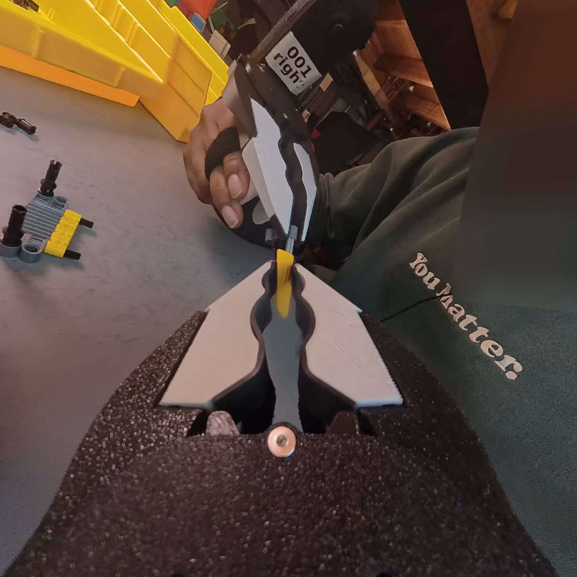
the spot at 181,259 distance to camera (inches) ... 8.5
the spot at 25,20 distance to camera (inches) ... 6.9
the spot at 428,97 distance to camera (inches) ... 188.8
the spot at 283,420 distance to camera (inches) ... 7.5
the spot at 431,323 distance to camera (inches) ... 8.7
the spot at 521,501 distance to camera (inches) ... 5.8
